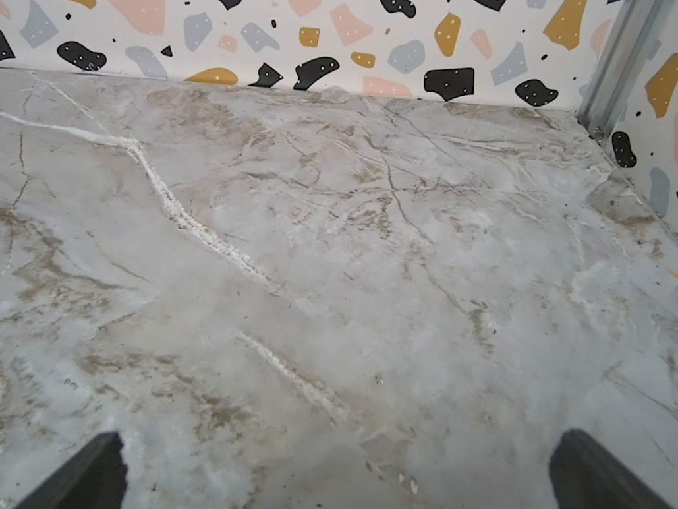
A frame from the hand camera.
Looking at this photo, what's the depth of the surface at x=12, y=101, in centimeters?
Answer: Depth: 37.9cm.
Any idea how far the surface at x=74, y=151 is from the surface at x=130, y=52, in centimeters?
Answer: Approximately 17.6cm.
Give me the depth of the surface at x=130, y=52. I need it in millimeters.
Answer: Roughly 456mm from the viewpoint.
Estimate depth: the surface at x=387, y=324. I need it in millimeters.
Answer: About 250mm from the camera.
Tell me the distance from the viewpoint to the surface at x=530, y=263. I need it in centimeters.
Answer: It's roughly 29.2cm from the lens.
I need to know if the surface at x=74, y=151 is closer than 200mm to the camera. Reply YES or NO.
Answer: NO
